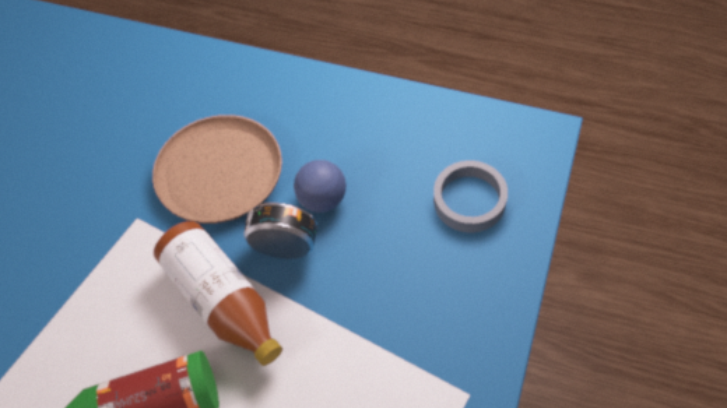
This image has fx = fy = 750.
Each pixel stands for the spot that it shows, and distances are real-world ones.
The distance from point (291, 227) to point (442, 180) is 0.210 metres.
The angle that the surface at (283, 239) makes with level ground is 90°.
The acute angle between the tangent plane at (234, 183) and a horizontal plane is 0°.
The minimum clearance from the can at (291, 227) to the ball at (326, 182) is 0.024 metres.
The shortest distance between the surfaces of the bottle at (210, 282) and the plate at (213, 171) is 0.016 metres.
